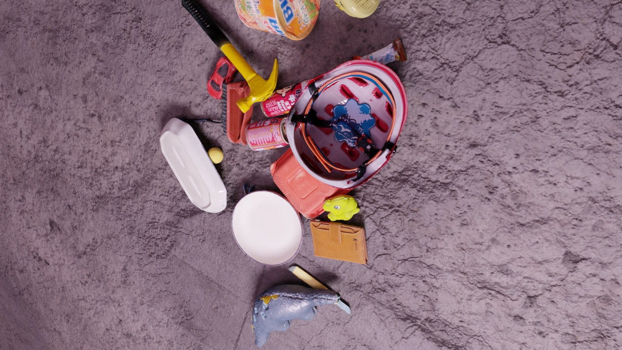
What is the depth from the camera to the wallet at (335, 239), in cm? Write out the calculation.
Edge pixels: (312, 236), (366, 245)
Physical size across the line of sight ≈ 12.8 cm
Size in pixels = √((366 − 312)² + (245 − 236)²) = 55 px
Focal length ≈ 450 px
Depth = focal length × physical size / size in pixels = 450 × 12.8 / 55 = 104.7 cm
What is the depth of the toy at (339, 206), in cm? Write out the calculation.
Edge pixels: (322, 207), (359, 208)
Physical size across the line of sight ≈ 8.1 cm
Size in pixels = √((359 − 322)² + (208 − 207)²) = 37 px
Depth = focal length × physical size / size in pixels = 450 × 8.1 / 37 = 98.5 cm
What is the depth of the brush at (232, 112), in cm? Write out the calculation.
Edge pixels: (238, 81), (236, 143)
Physical size across the line of sight ≈ 14.2 cm
Size in pixels = √((238 − 236)² + (143 − 81)²) = 62 px
Depth = focal length × physical size / size in pixels = 450 × 14.2 / 62 = 103.1 cm
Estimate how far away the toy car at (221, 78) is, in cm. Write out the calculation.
Edge pixels: (229, 61), (211, 96)
Physical size across the line of sight ≈ 9.3 cm
Size in pixels = √((229 − 211)² + (96 − 61)²) = 39 px
Depth = focal length × physical size / size in pixels = 450 × 9.3 / 39 = 107.3 cm
